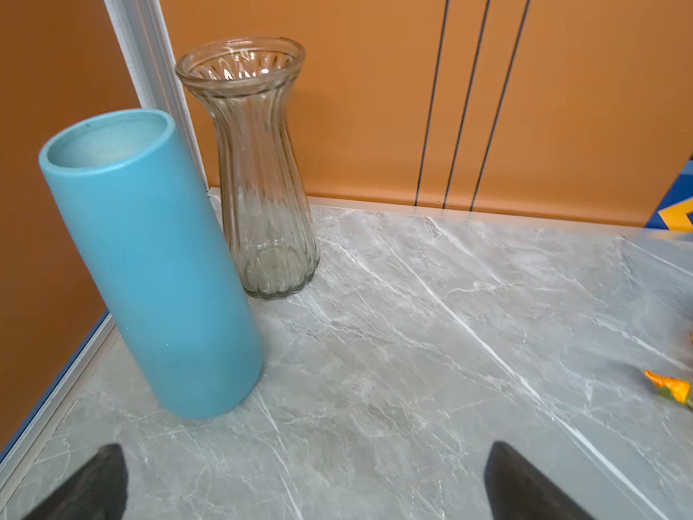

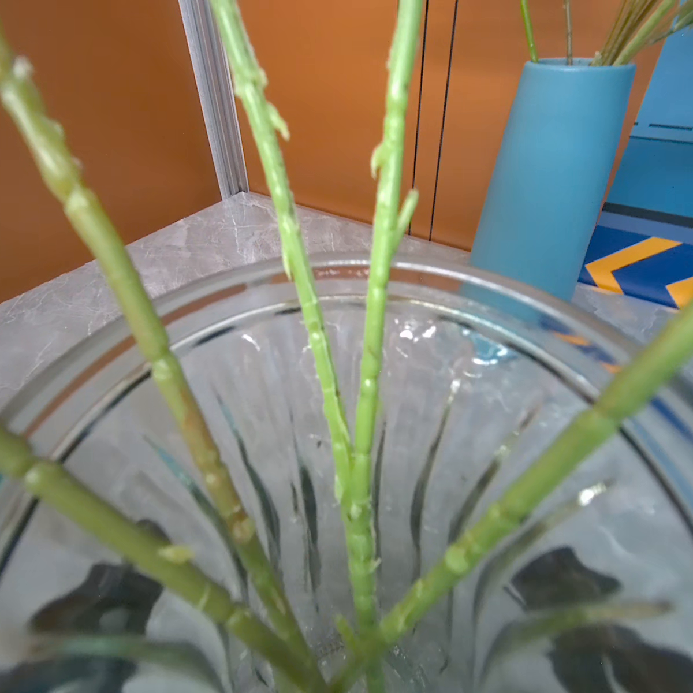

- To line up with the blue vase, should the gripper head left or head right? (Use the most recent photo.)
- right
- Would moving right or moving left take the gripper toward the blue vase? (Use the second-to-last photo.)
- left
